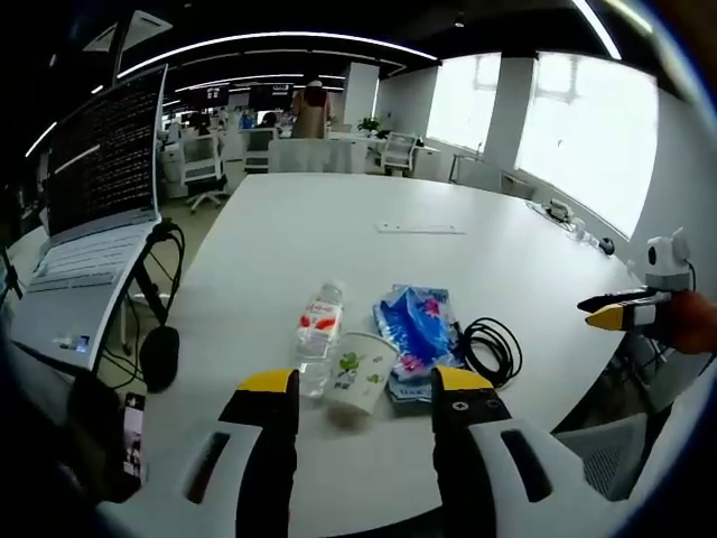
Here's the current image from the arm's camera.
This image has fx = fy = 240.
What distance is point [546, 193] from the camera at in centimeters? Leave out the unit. 204
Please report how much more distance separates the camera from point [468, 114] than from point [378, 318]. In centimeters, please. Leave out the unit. 274
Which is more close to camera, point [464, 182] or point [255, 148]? point [464, 182]
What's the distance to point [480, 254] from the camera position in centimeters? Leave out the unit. 59
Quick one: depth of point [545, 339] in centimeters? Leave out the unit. 36
